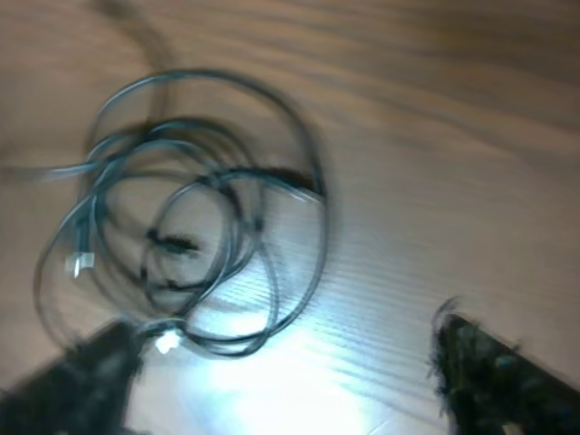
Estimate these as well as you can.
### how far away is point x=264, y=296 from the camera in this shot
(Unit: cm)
Close to 27.0 cm.

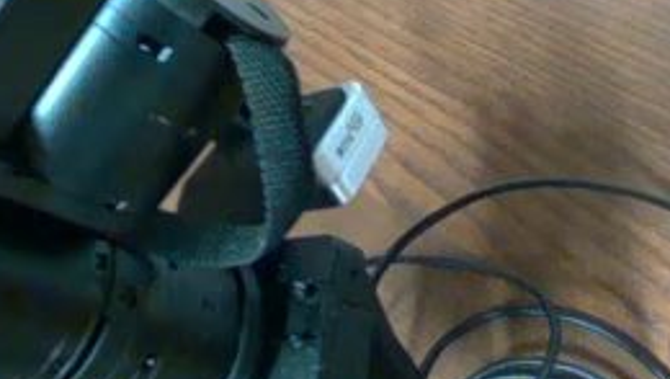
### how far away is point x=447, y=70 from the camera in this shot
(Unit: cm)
Close to 46.9 cm.

